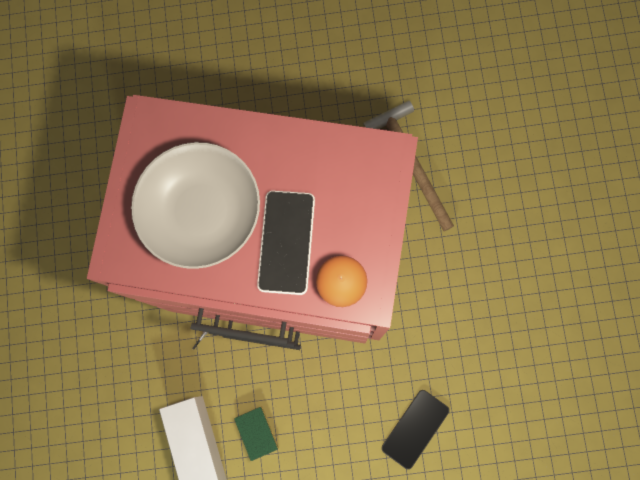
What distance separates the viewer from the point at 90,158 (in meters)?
1.570

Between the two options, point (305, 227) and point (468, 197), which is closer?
point (305, 227)

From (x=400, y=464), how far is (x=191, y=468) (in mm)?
406

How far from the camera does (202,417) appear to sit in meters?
1.404

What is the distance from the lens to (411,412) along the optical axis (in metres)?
1.436

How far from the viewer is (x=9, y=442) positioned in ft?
4.819

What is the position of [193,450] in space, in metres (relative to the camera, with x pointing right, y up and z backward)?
(-0.241, -0.401, -1.373)

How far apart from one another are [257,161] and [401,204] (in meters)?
0.227

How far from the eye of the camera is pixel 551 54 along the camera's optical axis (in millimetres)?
1565

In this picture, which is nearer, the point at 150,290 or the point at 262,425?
the point at 150,290

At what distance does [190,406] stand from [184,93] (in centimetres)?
67.6

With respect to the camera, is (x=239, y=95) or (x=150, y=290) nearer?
(x=150, y=290)

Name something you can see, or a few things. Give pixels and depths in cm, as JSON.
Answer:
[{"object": "hammer", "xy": [419, 172], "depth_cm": 150.5}]

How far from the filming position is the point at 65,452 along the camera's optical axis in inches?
57.49

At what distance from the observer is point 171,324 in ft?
4.912

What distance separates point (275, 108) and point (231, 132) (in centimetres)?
48.4

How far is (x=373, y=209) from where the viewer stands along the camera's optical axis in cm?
107.3

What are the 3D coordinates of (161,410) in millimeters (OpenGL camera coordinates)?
(-305, -329, -1389)
